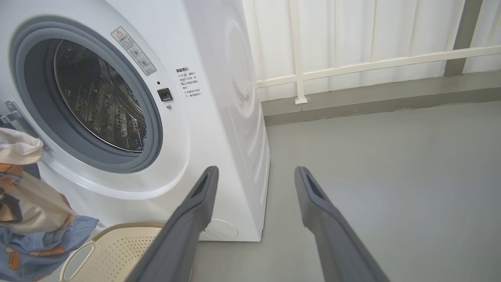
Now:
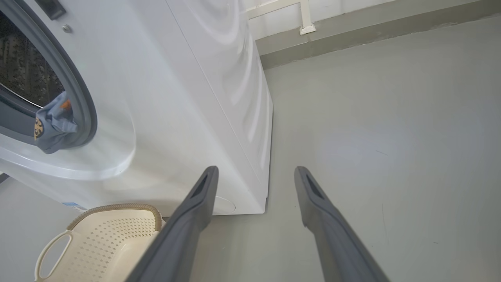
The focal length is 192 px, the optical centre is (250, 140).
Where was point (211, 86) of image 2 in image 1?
[239, 143]
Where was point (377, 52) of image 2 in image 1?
[353, 124]
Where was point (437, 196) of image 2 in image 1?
[388, 236]
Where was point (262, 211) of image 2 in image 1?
[259, 240]
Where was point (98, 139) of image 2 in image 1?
[150, 168]
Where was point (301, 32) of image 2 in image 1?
[296, 102]
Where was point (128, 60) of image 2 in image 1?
[203, 128]
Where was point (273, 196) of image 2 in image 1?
[267, 230]
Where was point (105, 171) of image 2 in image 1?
[144, 193]
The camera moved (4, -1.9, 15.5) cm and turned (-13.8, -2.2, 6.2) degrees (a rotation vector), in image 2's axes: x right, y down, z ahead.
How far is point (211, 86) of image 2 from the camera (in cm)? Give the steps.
Same point in image 1: (239, 143)
Lens distortion: small
Corrected for the turn = (239, 143) rotated by (13.8, 2.2, -6.2) degrees = (244, 97)
Disparity in x = 244 − 211 = 33 px
Pixels from centre = 244 − 250 = -6 px
Depth = (focal length × move right − pixels from centre × move ahead) / disparity = (192 × 4 − (-6) × 15.5) / 33 = (768 − (-93)) / 33 = 861 / 33 = 26.1 cm
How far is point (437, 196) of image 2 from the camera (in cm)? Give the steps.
Same point in image 1: (388, 236)
Lens distortion: too large to triangulate
Depth by eye ≈ 34.0 cm
